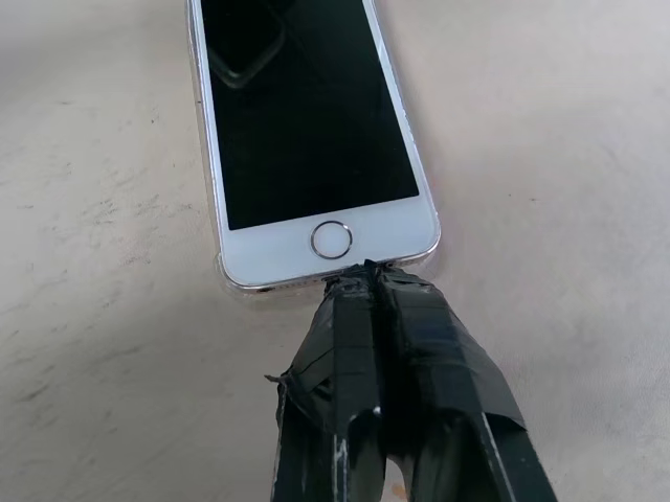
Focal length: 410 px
point 326,101 z-depth (centimetres) = 12.2
farther from lens, point 157,145 or point 624,431 = point 157,145
3D distance between point 503,65 and point 624,431 (centimetres) = 11.4
point 124,305–point 221,46 distance (centimetres) = 8.3
